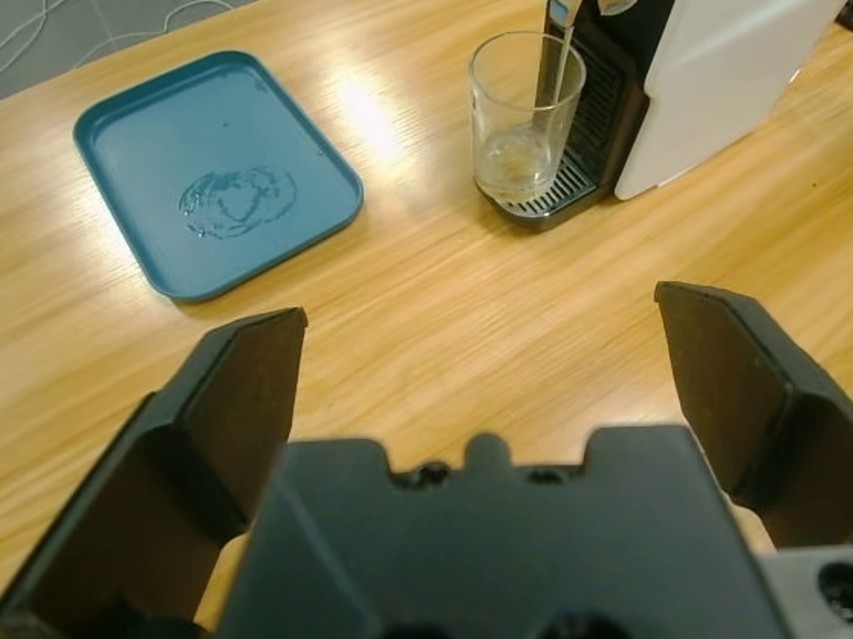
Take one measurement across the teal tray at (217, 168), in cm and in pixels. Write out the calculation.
Actual size ≈ 17.3 cm
Edge pixels: (116, 221), (308, 119)
Apparent size = √((308 − 116)² + (221 − 119)²) = 217 px
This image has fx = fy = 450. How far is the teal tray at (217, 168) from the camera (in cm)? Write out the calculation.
Distance = focal length × actual size / apparent size = 450 × 17.3 / 217 = 35.9 cm
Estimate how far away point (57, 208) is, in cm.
35.7
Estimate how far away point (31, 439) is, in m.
0.285
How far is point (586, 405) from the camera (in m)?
0.308
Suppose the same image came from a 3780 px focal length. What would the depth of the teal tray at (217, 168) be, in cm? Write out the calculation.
Distance = focal length × actual size / apparent size = 3780 × 17.3 / 217 = 301.4 cm
